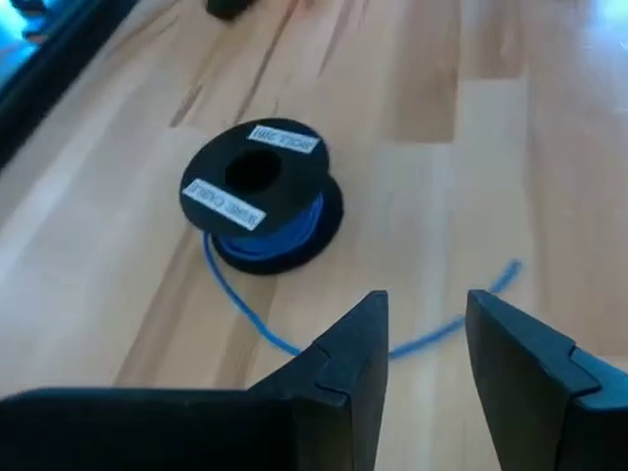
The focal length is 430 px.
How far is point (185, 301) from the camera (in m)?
0.200
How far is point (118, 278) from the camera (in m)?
0.213
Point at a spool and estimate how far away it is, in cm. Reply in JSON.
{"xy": [261, 191], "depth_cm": 18.1}
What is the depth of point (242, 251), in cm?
19.4
